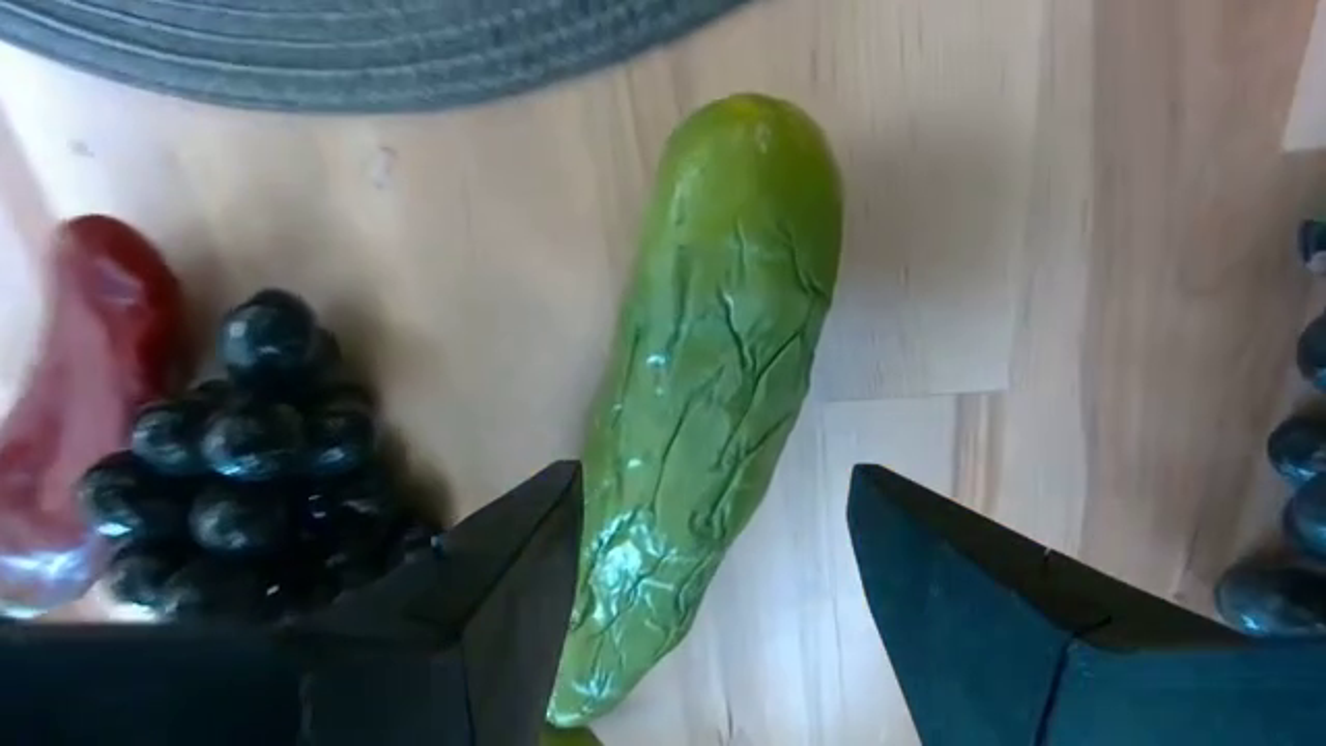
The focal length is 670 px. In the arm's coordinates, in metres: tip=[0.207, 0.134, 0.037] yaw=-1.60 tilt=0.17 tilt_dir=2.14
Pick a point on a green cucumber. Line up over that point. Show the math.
Green cucumber: at (705, 417)
Going straight down, the gripper lands at: (733, 456)
Gap right in the image ≈ -0.005 m
Gap up in the image ≈ 0.008 m
Image right, in the arm's axes = (cos(yaw), sin(yaw)) = (cos(-1.60), sin(-1.60)) = (-0.029, -1.000)
Image up, in the arm's axes = (-sin(yaw), cos(yaw)) = (1.000, -0.029)
Move = gap right × image right + gap up × image up = -0.005 × (-0.029, -1.000) + 0.008 × (1.000, -0.029) = (0.008, 0.005) m
Goal = tip + move = (0.207, 0.134) + (0.008, 0.005) = (0.215, 0.139) m
Length of the move = √(0.008² + 0.005²) = 0.009 m
Lined up to begin with (within 0.02 m)? 0.009 < 0.02, so yes
